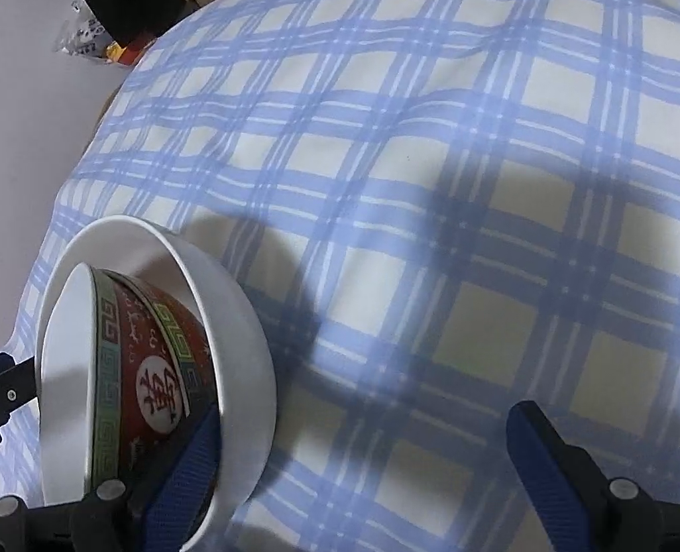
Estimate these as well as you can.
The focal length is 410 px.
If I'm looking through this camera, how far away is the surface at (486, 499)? 11 centimeters.
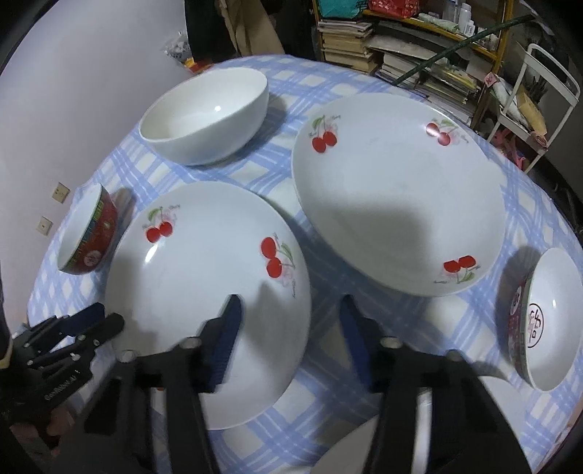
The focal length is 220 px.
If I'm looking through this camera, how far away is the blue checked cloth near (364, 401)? 11 centimeters.
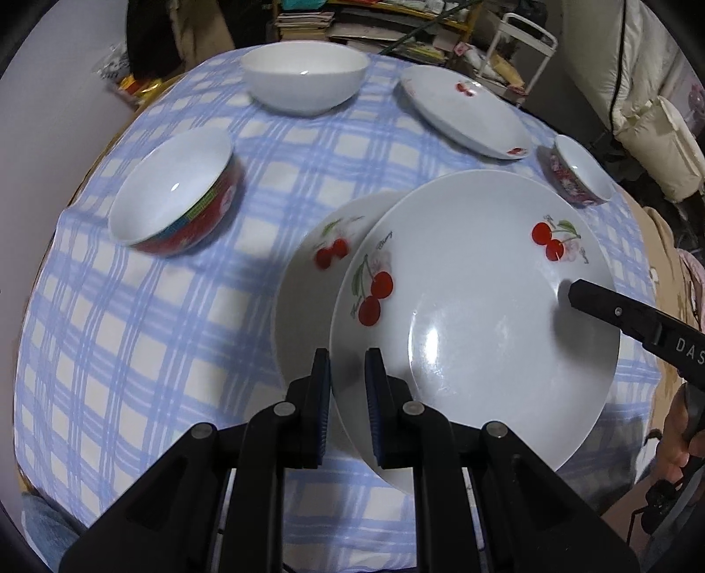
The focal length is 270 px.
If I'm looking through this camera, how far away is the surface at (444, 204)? 13 centimeters.
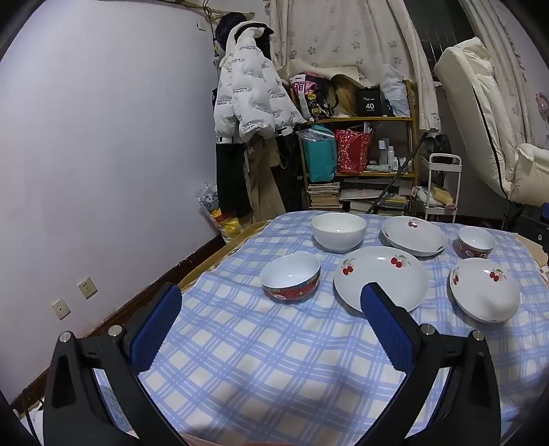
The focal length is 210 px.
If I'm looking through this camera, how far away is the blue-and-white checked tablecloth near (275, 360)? 26 centimeters.
